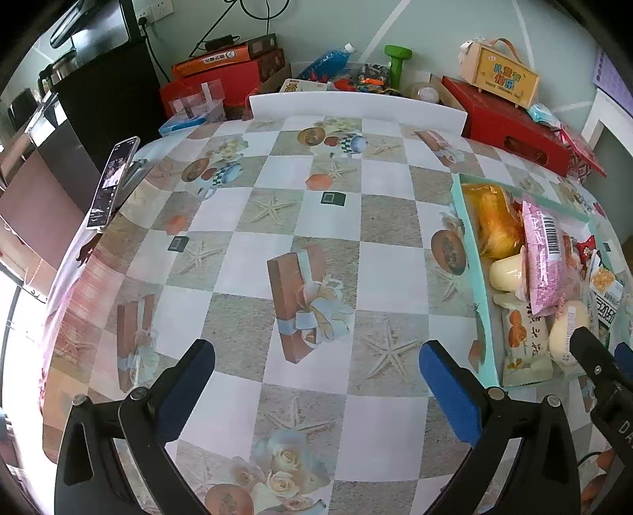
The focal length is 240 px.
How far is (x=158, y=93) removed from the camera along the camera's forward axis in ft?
1.392

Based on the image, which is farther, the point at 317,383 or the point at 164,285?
the point at 164,285

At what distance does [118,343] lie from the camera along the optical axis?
179 millimetres

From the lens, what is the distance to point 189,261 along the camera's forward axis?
0.731 ft

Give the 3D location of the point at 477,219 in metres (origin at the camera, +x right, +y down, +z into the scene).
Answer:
(0.168, -0.055, 0.206)

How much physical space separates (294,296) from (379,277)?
73 millimetres

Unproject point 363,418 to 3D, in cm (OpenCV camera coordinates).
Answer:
(3.4, 10.3, 14.8)

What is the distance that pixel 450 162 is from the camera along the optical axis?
280mm

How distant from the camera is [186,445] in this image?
13.7 cm

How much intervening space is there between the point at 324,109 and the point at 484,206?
0.324 meters

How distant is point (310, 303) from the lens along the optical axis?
0.195 meters

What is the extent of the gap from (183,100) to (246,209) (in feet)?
1.275

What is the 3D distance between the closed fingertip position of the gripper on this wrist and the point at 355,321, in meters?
0.063

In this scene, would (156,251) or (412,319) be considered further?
(156,251)

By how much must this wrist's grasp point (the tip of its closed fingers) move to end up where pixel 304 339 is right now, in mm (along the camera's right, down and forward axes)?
(-8, 16, 49)

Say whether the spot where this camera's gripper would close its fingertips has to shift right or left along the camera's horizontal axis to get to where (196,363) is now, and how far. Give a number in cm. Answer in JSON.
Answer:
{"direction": "left", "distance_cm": 4.8}

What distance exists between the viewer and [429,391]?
0.152 m

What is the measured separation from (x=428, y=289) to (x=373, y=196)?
11.8 cm

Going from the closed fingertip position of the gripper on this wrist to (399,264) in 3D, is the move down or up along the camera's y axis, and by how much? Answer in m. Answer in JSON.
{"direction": "up", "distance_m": 0.042}

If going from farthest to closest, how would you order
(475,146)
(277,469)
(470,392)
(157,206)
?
(475,146), (157,206), (277,469), (470,392)

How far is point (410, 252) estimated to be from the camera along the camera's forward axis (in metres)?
0.213

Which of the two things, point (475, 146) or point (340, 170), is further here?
point (475, 146)

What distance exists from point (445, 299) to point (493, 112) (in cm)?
46.2

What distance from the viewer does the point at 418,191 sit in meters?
0.254

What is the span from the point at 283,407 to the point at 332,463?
2.20 inches

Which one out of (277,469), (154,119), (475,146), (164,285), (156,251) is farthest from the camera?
(154,119)

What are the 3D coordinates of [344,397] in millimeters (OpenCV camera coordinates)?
(21, 89, 156)
